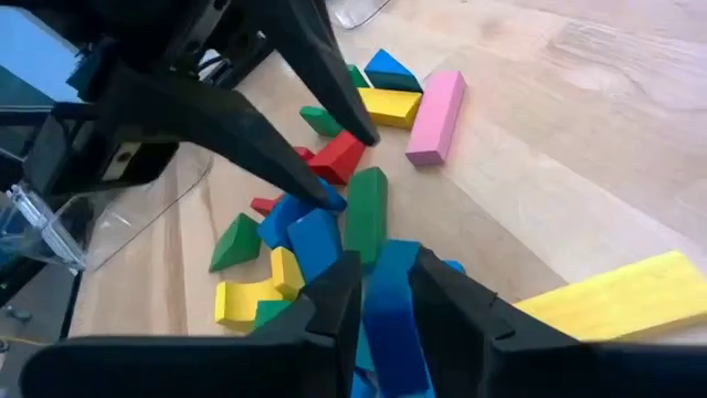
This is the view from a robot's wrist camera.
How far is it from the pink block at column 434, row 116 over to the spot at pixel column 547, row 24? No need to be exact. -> 11 cm
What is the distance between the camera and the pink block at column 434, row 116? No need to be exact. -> 25 cm
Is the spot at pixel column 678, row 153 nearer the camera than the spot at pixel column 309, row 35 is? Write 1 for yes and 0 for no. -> 0
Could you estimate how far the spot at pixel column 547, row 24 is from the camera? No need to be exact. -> 25 cm
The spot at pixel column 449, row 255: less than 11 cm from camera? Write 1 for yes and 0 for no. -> 0
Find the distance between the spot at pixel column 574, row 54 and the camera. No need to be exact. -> 23 cm
